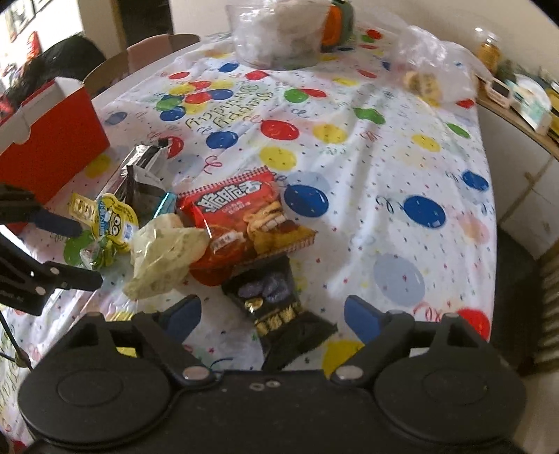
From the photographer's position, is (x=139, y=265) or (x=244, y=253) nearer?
(x=139, y=265)

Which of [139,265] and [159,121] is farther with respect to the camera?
[159,121]

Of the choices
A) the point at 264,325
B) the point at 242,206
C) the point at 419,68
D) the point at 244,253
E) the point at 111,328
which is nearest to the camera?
the point at 111,328

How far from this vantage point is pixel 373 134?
12.13 inches

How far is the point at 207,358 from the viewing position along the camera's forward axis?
0.167 m

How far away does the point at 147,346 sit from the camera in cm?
6.7

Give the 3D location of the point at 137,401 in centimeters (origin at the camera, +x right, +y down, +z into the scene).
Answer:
(-2.9, 3.5, 4.2)

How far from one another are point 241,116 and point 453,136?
1.102ft

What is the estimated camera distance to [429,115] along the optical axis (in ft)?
1.165

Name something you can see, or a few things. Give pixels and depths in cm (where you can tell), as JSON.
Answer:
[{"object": "cream packet", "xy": [164, 258], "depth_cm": 16.1}, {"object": "yellow cartoon jelly cup", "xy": [115, 220], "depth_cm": 20.8}, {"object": "clear plastic tub", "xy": [276, 35]}, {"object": "red box", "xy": [52, 140]}, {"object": "black snack packet", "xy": [276, 307], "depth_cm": 15.9}, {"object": "red chip bag", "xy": [238, 224], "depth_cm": 18.8}]

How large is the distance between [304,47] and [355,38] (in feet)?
0.977

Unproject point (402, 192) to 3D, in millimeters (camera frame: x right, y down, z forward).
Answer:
(138, -48, 253)

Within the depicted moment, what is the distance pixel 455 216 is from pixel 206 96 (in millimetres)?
398

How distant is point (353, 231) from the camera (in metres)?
0.225

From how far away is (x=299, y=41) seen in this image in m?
0.389

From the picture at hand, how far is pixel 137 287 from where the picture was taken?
0.154 meters

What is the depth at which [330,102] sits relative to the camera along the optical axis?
0.352 metres

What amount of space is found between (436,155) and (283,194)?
0.747ft
